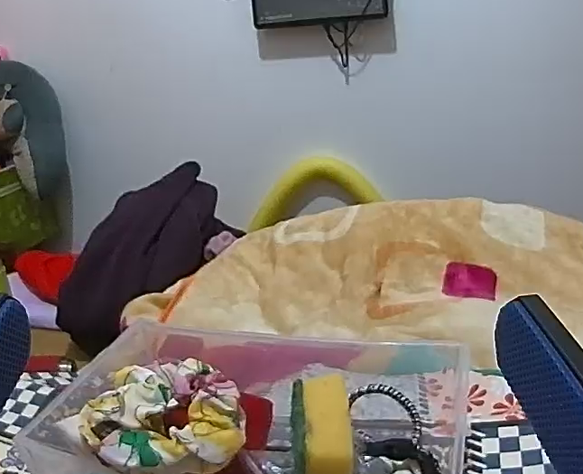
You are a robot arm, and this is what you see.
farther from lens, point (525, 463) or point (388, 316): point (388, 316)
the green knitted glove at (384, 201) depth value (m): not in this picture
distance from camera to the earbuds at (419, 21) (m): no earbuds in view
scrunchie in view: true
